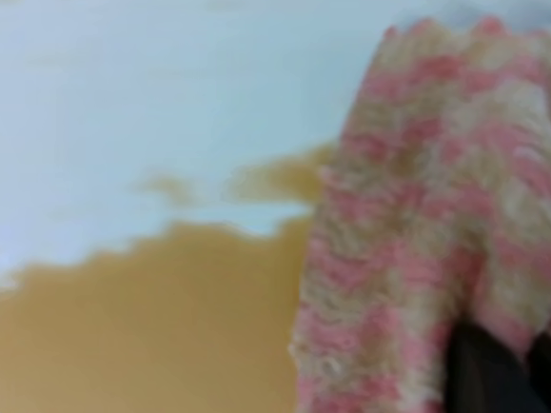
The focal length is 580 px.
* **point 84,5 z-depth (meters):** 0.13
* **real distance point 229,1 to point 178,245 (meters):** 0.06
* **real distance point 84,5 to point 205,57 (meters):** 0.03
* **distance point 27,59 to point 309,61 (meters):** 0.07
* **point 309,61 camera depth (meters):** 0.13
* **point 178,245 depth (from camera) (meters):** 0.13
